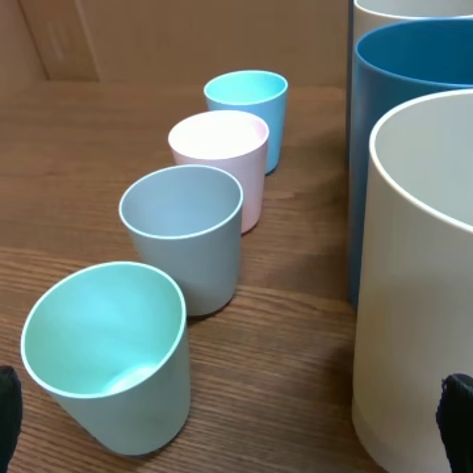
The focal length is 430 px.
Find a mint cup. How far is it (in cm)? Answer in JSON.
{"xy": [105, 340], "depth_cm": 24.2}
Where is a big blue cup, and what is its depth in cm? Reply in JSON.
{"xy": [423, 57], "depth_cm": 23.1}
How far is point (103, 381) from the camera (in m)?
0.251
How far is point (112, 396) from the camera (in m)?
0.167
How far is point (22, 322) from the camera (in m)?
0.309
